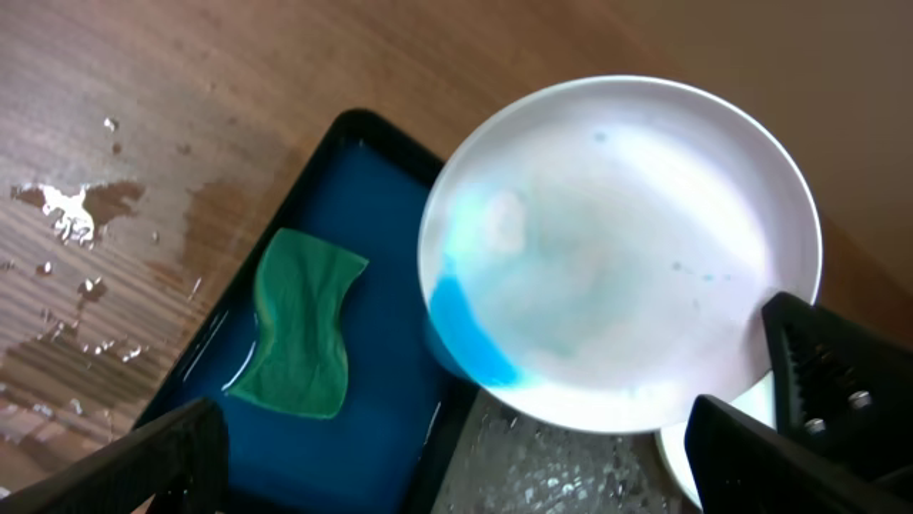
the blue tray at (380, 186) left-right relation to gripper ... Left.
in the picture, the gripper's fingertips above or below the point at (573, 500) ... Above.
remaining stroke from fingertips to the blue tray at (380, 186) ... 28.8 centimeters.
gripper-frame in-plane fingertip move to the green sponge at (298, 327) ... Left 10.4 centimeters / down 10.3 centimeters.
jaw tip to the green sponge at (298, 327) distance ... 23.3 centimeters.
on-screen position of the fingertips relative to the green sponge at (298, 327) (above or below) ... Below.
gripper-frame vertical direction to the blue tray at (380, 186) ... Down.
